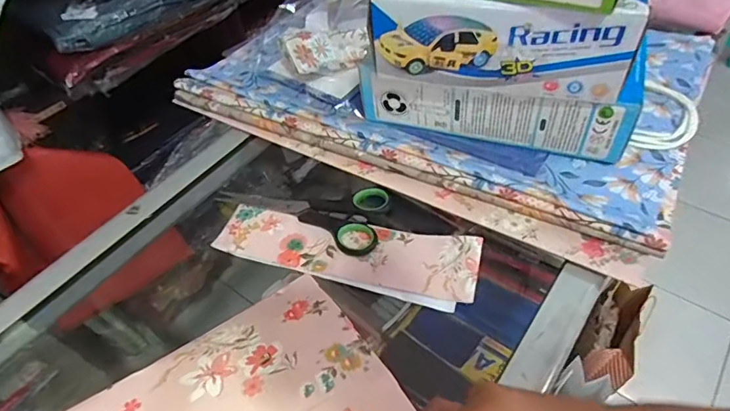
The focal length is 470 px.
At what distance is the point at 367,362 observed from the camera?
25.6cm

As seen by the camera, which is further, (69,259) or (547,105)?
(69,259)

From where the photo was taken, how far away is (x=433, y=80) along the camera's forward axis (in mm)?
405

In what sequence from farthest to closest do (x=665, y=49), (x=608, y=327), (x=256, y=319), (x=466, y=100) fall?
1. (x=608, y=327)
2. (x=665, y=49)
3. (x=466, y=100)
4. (x=256, y=319)

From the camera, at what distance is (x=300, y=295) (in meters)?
0.312

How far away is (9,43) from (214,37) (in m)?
0.388

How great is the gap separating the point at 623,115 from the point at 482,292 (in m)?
0.277

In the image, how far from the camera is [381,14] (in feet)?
1.196

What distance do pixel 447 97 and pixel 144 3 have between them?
2.237ft

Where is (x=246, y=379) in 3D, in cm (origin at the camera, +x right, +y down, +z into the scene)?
(-6.3, 9.2, 25.2)

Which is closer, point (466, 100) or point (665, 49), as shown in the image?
point (466, 100)

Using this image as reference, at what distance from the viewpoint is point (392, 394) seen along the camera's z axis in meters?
0.242

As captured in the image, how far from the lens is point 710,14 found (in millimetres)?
511

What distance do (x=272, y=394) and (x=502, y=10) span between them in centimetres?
29.0

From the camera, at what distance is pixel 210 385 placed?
0.823 ft

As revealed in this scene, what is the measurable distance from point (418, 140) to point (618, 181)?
177 mm

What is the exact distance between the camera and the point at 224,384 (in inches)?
9.89

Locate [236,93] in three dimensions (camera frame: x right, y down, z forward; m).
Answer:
(-0.139, -0.121, 0.512)

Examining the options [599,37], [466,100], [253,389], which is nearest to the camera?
[253,389]

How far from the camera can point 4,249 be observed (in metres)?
0.794

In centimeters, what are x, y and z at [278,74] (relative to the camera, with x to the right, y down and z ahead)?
(-9.8, -14.8, 53.6)

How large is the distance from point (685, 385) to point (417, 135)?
5.361ft

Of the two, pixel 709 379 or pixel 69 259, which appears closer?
pixel 69 259
